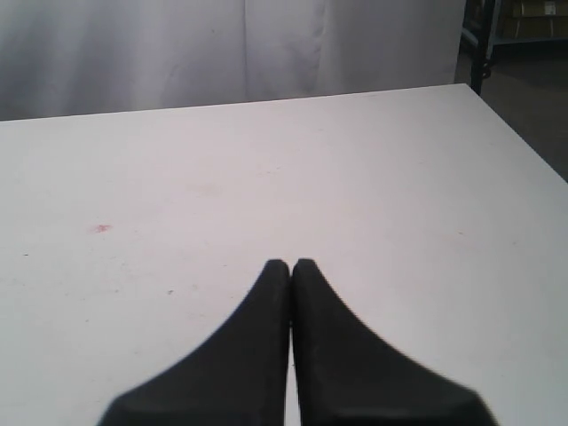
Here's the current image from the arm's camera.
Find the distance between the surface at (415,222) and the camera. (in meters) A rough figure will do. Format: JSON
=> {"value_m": 0.41}
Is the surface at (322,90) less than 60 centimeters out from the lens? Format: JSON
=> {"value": false}
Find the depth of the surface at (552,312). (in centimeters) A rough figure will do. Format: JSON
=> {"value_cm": 32}
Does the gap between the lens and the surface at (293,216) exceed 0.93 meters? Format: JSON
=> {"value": false}
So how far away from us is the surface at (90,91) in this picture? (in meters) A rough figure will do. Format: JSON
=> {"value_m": 0.78}
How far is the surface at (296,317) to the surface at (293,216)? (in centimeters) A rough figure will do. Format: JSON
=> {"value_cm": 33}
